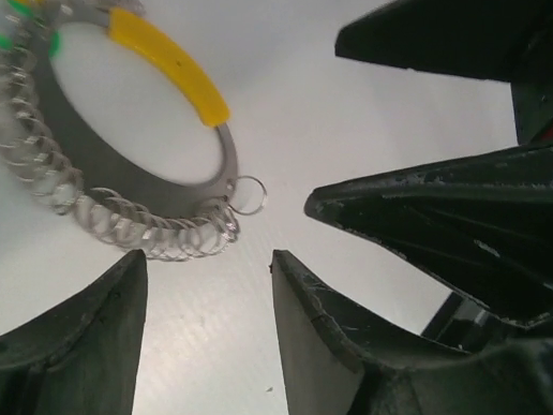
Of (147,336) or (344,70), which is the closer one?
(147,336)

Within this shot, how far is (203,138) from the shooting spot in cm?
24.9

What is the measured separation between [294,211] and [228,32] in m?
0.113

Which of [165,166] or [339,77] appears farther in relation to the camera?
[339,77]

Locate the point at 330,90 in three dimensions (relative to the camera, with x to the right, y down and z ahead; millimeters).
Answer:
(35, -79, 318)

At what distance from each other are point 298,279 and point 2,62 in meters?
0.161

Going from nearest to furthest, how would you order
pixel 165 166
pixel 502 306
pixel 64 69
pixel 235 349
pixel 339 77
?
pixel 502 306 → pixel 64 69 → pixel 165 166 → pixel 235 349 → pixel 339 77

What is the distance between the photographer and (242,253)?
0.262 m

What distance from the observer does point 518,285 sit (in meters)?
0.150

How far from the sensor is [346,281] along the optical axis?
12.47 inches

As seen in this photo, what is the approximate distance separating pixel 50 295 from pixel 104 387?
12.4 cm

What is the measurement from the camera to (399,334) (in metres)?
0.086

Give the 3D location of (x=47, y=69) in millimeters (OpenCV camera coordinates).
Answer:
(-103, -62, 195)

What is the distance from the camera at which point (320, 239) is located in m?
0.303

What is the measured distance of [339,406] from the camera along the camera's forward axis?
74 mm

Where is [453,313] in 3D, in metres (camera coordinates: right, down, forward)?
(0.143, 0.087, 0.400)

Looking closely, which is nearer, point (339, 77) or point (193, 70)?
point (193, 70)

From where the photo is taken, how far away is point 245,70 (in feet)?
0.891

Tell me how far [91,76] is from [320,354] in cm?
18.1

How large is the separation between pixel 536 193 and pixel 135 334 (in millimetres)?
108

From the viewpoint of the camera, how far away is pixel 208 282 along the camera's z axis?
24.6 centimetres

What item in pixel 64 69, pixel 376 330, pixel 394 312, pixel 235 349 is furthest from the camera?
pixel 394 312

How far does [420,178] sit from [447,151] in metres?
0.289
